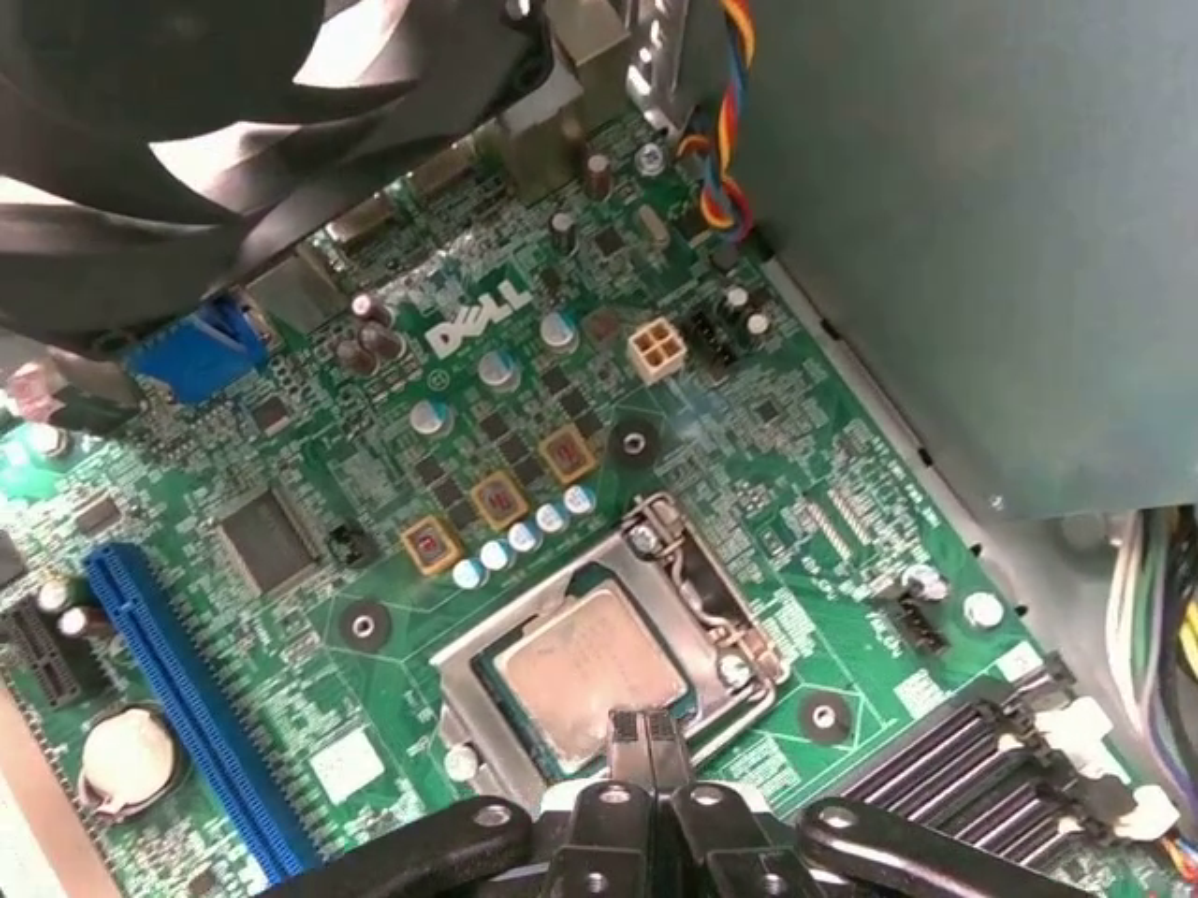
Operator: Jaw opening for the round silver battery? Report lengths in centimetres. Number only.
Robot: 2.4
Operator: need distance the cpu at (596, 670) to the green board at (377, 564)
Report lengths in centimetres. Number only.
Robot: 5.6
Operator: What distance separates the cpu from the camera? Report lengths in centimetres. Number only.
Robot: 16.2
